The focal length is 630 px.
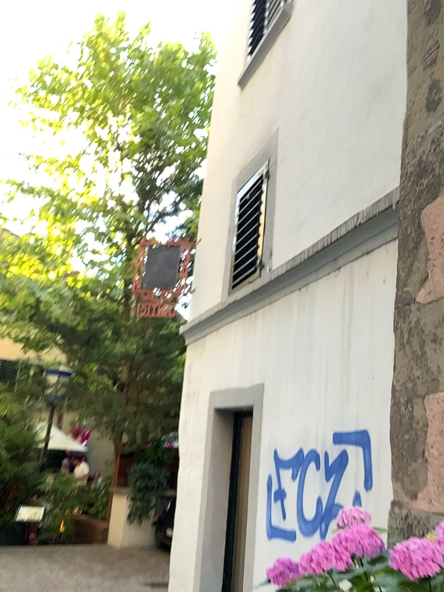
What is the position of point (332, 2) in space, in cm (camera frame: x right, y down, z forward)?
(74, -197, 419)

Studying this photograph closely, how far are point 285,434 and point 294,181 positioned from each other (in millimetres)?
1748

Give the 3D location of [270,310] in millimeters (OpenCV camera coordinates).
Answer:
(347, 103, 4446)

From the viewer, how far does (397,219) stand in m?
2.35

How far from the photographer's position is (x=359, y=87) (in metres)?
3.59

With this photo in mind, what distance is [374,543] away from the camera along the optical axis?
160 cm

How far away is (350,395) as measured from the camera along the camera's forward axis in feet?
10.4

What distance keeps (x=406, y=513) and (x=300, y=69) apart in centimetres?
360

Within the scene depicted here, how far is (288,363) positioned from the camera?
402cm

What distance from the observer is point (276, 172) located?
194 inches

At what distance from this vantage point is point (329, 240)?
11.3 ft

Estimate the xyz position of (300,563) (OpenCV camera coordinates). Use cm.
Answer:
(19, 63, 150)

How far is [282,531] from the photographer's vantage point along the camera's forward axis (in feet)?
12.2

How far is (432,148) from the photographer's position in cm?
221

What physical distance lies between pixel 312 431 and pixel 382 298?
0.94m

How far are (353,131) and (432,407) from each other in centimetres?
210
